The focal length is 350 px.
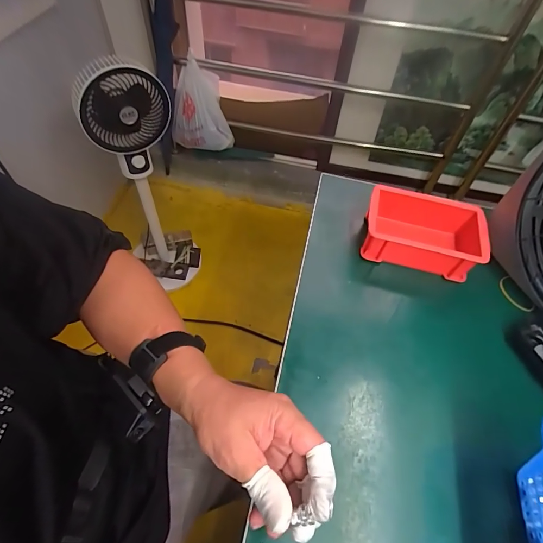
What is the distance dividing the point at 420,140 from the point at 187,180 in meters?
1.081

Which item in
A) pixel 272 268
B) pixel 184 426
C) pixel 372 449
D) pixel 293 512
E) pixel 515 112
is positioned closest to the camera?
pixel 293 512

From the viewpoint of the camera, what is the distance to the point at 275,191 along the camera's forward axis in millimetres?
1671

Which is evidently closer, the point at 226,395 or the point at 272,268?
the point at 226,395

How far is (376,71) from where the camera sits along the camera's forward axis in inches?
49.48

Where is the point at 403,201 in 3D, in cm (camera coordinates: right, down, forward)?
(18.4, -9.7, 49.0)

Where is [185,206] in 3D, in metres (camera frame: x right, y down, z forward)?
(-0.441, -0.332, 1.798)

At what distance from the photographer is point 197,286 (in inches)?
59.69

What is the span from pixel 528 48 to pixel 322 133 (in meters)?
0.700

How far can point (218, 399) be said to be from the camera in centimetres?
29.0

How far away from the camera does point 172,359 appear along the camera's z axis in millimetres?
327

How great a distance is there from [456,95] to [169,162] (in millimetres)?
1245

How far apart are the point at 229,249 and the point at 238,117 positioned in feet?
1.864

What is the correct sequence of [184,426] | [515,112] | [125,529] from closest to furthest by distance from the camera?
[125,529] < [184,426] < [515,112]

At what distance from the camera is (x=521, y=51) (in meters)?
1.128

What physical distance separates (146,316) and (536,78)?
1.333 metres

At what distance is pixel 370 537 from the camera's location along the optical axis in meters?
0.304

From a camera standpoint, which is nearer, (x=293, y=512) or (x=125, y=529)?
(x=293, y=512)

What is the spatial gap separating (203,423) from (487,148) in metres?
1.488

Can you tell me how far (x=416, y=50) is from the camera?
3.850ft

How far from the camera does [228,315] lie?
1455 millimetres

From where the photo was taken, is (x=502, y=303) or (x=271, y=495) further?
(x=502, y=303)

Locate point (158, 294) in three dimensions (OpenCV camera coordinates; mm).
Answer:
(-122, 25, 378)
